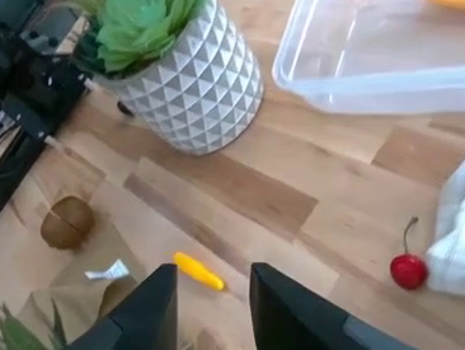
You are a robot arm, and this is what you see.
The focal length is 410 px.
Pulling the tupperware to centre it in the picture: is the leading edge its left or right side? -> left
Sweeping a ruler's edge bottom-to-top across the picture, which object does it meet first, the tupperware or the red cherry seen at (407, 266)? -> the red cherry
